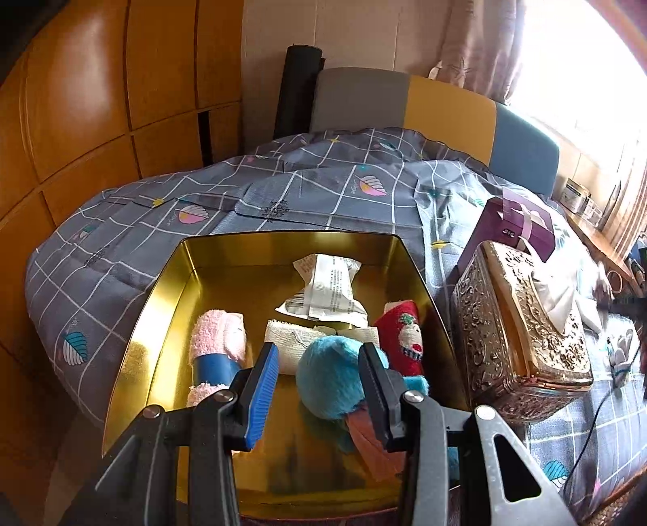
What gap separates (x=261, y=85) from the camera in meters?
1.025

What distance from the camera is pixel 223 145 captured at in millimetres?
1075

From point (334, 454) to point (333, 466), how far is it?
0.038ft

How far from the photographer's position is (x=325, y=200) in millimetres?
458

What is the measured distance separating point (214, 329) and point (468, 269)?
0.893ft

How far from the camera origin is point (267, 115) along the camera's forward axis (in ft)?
3.770

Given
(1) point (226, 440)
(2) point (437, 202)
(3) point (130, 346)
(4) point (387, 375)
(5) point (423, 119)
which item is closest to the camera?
(1) point (226, 440)

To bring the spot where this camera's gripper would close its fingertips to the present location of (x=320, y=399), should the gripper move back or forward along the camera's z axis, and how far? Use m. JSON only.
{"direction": "forward", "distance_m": 0.022}

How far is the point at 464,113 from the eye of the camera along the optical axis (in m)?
0.682

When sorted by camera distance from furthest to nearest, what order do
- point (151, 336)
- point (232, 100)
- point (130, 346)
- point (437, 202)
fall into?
1. point (232, 100)
2. point (437, 202)
3. point (151, 336)
4. point (130, 346)

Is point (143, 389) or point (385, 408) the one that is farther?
point (143, 389)

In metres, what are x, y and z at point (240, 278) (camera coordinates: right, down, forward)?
(-0.098, -0.005, 0.307)

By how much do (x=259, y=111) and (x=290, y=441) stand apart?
4.912 ft

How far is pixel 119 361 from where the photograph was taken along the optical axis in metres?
0.206

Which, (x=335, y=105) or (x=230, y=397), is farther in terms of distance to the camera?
(x=335, y=105)

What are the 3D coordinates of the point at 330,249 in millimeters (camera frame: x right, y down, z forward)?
(17, -42, 310)

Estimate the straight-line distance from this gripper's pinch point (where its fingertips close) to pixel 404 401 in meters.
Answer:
0.065

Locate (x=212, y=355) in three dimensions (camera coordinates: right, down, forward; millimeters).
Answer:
(-85, 60, 184)

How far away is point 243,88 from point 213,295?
4.557 ft

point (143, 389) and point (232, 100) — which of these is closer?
point (143, 389)

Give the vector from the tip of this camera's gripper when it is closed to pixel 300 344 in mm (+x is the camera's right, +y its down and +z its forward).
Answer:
(-14, 15, 67)

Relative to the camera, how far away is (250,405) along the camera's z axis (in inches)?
2.87

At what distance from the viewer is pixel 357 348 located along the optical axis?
5.72 inches

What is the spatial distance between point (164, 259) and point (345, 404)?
336 mm

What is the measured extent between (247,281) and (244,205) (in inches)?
7.45

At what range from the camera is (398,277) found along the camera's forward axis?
293 mm

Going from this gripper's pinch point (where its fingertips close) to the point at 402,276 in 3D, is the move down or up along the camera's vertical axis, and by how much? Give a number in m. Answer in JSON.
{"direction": "up", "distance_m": 0.042}
